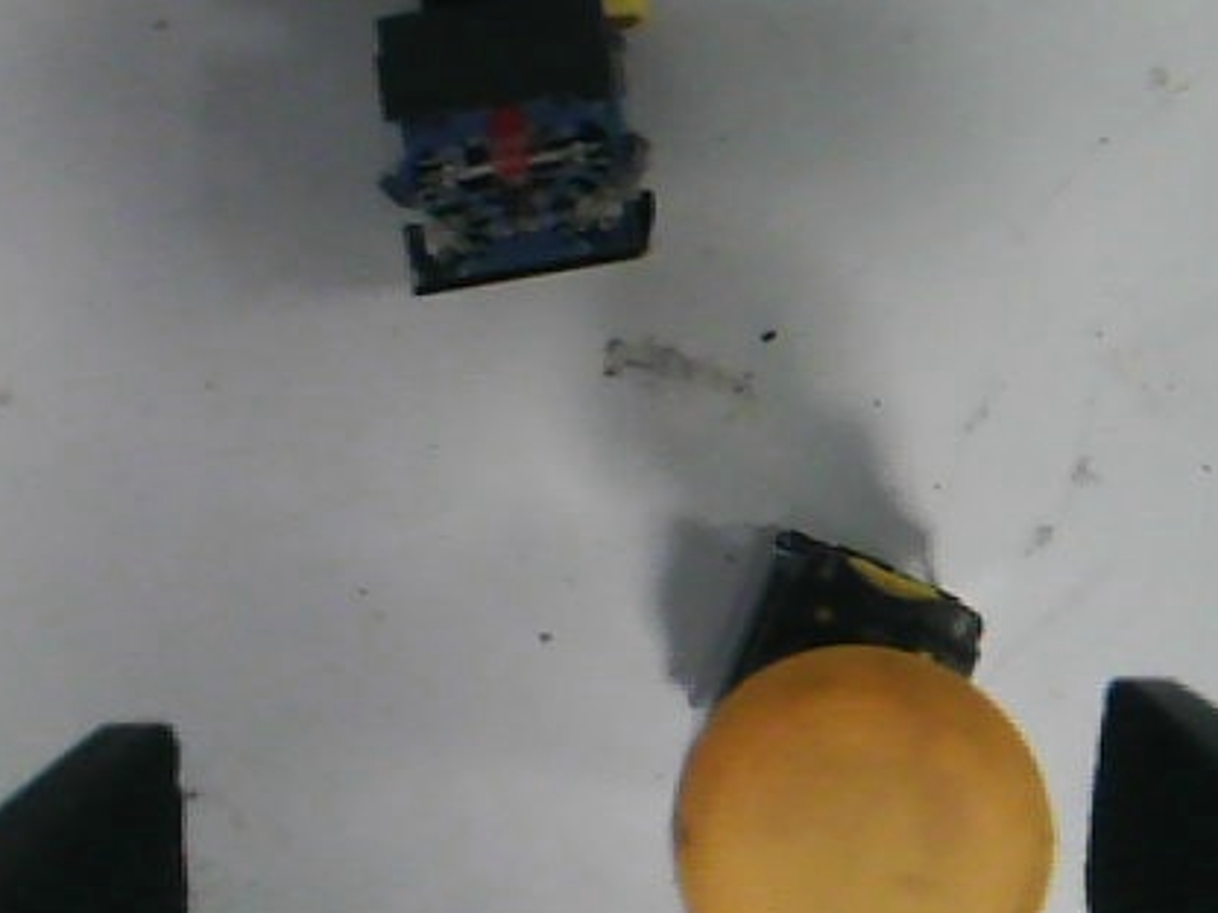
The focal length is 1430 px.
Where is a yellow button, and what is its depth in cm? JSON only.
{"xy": [865, 812], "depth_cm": 14.7}
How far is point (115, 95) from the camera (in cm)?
23.4
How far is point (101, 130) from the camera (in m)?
0.234
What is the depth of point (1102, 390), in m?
0.224
